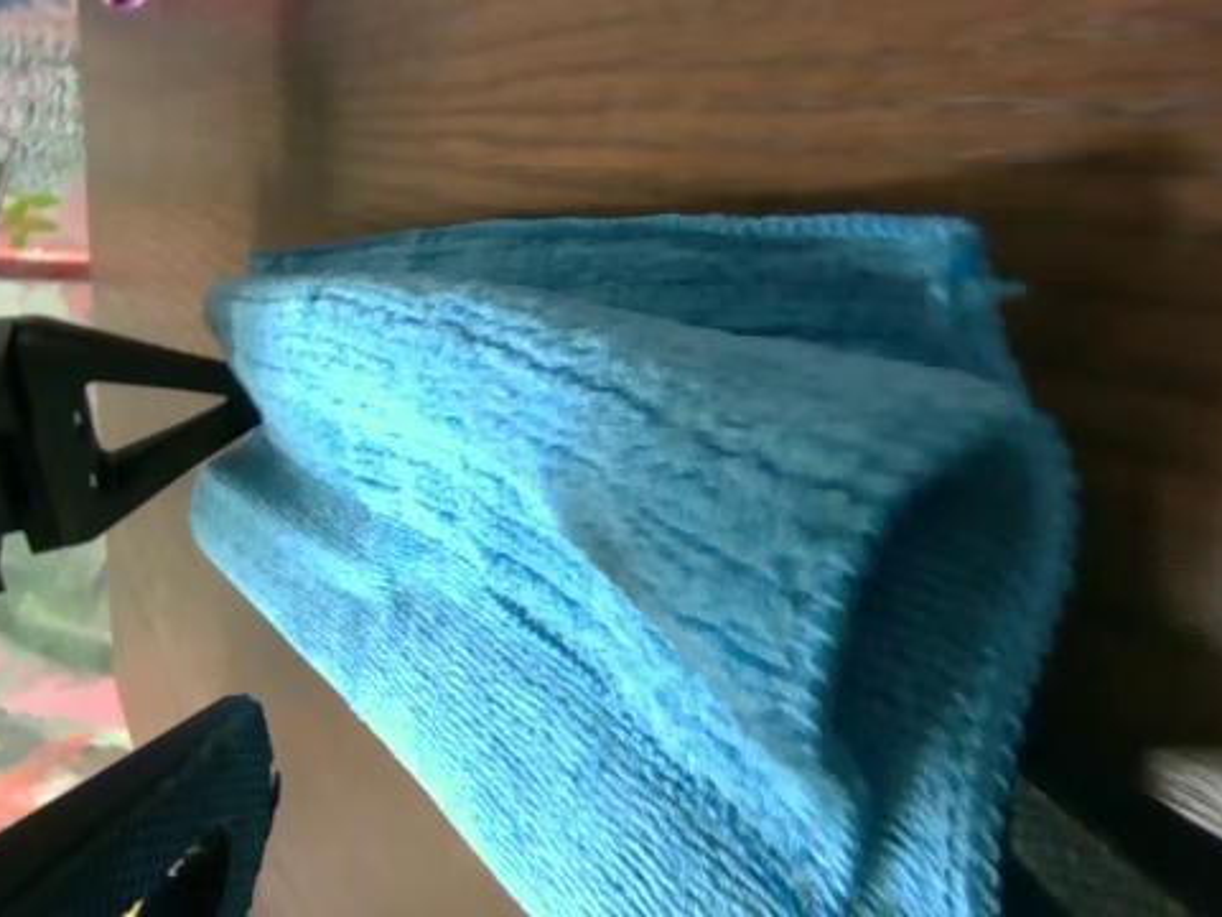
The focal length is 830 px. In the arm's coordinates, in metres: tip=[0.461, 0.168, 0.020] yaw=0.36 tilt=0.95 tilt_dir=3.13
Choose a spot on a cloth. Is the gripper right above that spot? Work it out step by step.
Cloth: at (635, 510)
Where the gripper would land: (785, 686)
Gap right in the image ≈ -0.001 m
Gap up in the image ≈ 0.028 m
Image right, in the arm's axes = (cos(yaw), sin(yaw)) = (cos(0.36), sin(0.36)) = (0.936, 0.352)
Image up, in the arm's axes = (-sin(yaw), cos(yaw)) = (-0.352, 0.936)
Move = gap right × image right + gap up × image up = -0.001 × (0.936, 0.352) + 0.028 × (-0.352, 0.936) = (-0.011, 0.026) m
Goal = tip + move = (0.461, 0.168) + (-0.011, 0.026) = (0.450, 0.194) m
Distance to move = √((-0.011)² + 0.026²) = 0.028 m
Lined up (within 0.02 m)? 0.028 ≥ 0.02, so no
